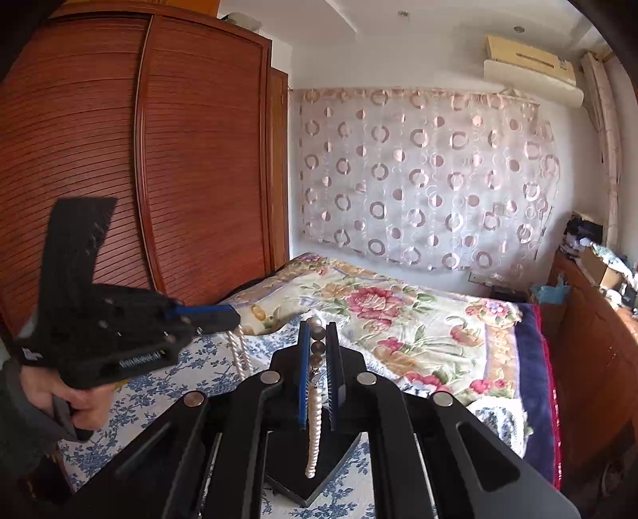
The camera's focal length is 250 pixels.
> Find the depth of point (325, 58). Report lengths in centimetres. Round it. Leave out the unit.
163
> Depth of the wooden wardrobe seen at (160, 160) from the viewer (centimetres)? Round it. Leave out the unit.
73
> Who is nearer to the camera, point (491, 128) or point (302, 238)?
point (491, 128)
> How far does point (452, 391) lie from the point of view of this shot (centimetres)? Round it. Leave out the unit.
64
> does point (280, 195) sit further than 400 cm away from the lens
No
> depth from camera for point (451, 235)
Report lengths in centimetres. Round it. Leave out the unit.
174
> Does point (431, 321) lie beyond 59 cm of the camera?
Yes
